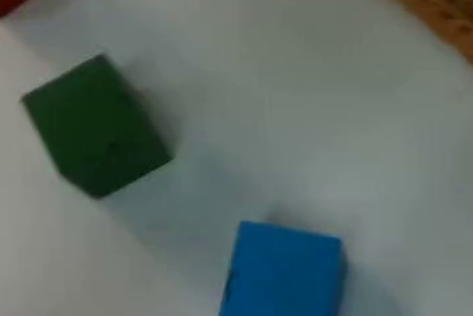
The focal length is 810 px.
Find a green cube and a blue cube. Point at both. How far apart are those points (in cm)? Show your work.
Green cube: at (104, 145), depth ~ 39.4 cm
Blue cube: at (285, 279), depth ~ 36.6 cm
Gap in the image plane ~ 10.7 cm
Depth gap = 39.4 - 36.6 = 2.8 cm
Straight-line distance = sqrt(gap in the image plane**2 + depth gap**2) = sqrt(10.7**2 + 2.8**2) = 11.1 cm
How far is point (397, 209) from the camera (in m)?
0.420
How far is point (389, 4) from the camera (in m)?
0.451
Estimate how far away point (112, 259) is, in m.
0.427
